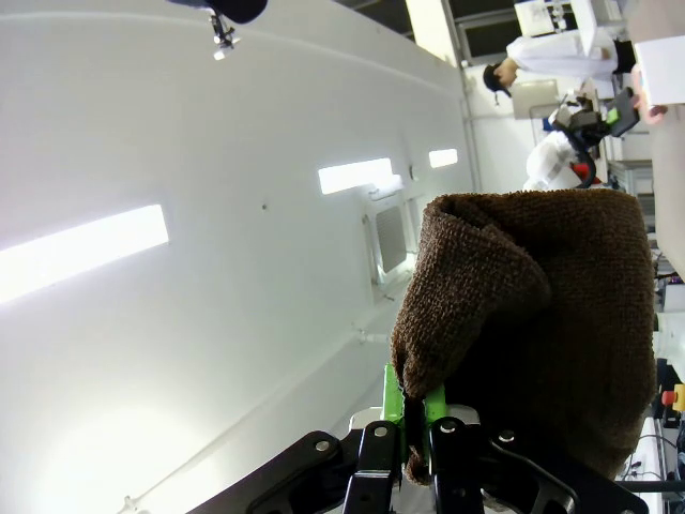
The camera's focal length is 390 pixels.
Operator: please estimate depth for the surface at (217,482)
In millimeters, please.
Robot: 1754
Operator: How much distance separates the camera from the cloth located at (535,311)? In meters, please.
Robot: 0.112
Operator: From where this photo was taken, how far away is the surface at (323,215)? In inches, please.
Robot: 99.5
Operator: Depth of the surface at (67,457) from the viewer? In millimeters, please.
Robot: 1176
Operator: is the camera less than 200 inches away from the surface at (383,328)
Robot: Yes.
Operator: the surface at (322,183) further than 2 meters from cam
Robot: Yes.
